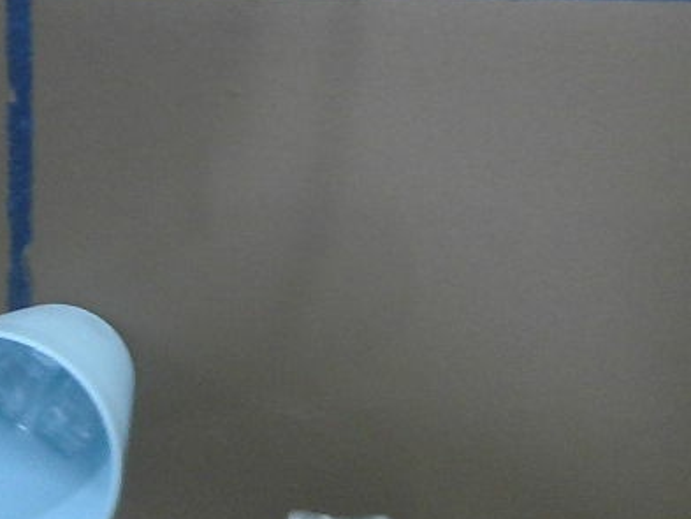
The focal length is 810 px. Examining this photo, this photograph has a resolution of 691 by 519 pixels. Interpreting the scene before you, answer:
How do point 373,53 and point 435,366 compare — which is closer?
point 373,53

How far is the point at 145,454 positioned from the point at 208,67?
0.150 metres

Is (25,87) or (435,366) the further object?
(435,366)

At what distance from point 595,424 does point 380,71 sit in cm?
15.6

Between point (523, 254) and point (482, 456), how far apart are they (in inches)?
3.11

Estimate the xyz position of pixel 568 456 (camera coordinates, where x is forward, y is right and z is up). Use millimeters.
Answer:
(325, 84, -74)

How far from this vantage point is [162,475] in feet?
1.034

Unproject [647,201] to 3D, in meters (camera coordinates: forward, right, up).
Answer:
(0.311, 0.111, 0.022)

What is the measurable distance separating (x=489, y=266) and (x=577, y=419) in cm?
6.8

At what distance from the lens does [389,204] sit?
30.5 cm

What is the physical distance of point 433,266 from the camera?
31.0 cm

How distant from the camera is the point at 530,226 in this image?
0.310 metres

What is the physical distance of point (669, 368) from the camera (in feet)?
1.056

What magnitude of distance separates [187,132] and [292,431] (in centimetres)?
12.1

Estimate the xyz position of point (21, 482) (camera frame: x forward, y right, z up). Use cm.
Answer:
(28.1, -11.3, -7.8)

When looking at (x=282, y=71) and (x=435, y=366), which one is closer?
(x=282, y=71)

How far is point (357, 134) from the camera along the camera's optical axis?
0.984ft

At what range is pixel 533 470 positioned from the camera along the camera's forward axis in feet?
1.064

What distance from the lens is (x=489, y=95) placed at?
0.301m

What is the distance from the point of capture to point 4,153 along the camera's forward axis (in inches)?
11.50

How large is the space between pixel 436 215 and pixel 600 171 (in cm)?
6.2
